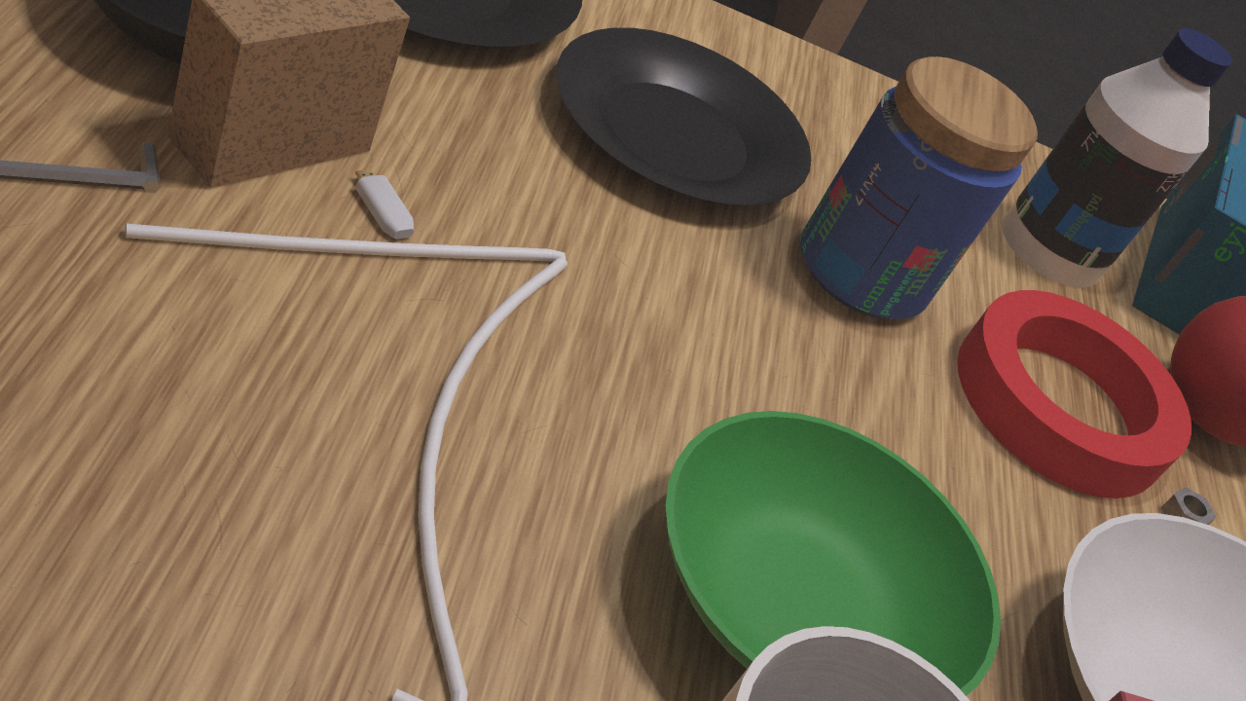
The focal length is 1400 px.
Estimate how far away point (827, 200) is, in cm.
66.5
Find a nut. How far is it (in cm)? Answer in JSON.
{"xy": [1190, 506], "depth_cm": 65.5}
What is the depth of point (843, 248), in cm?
65.4
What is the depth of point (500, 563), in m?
0.493
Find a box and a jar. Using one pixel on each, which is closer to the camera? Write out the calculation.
Box: pixel (282, 83), depth ≈ 55.4 cm
Jar: pixel (917, 188), depth ≈ 61.9 cm
Comparison: 55.4 < 61.9
Answer: box
